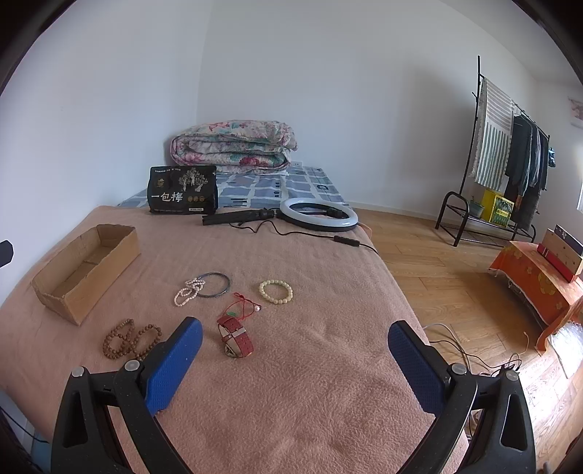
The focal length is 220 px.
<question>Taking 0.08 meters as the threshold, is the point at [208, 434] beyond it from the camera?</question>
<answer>Yep</answer>
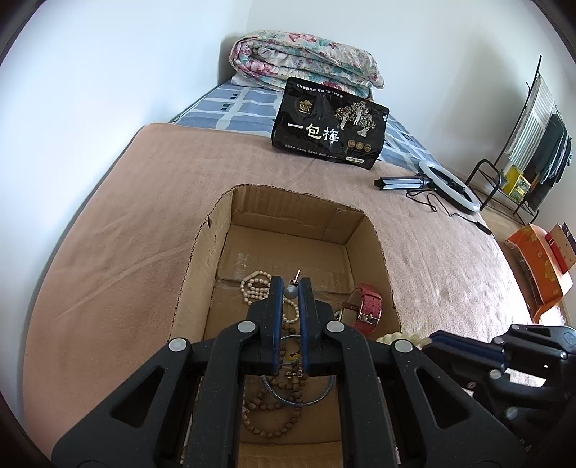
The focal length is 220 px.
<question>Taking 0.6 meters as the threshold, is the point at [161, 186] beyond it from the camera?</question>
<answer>Nope</answer>
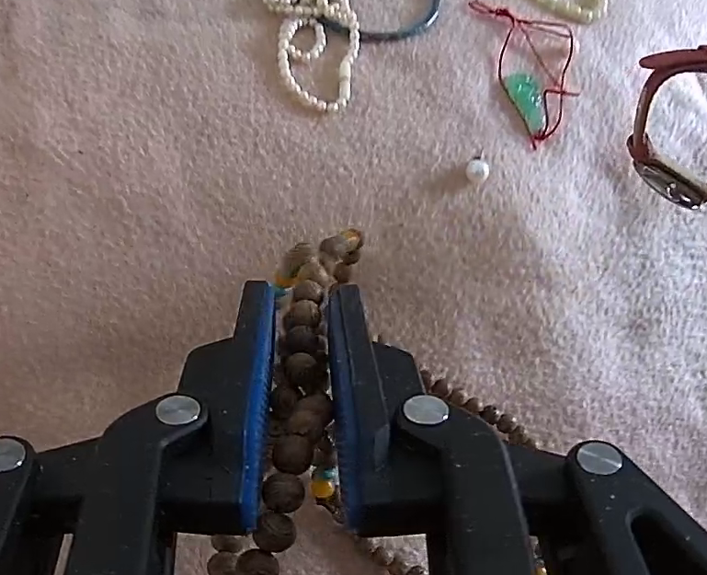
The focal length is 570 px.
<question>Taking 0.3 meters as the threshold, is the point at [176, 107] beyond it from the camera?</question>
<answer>Nope</answer>
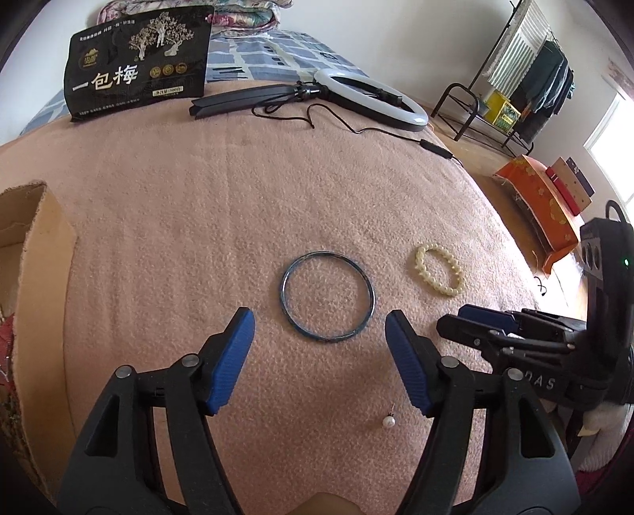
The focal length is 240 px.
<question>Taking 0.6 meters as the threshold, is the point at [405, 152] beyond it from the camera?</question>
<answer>Nope</answer>
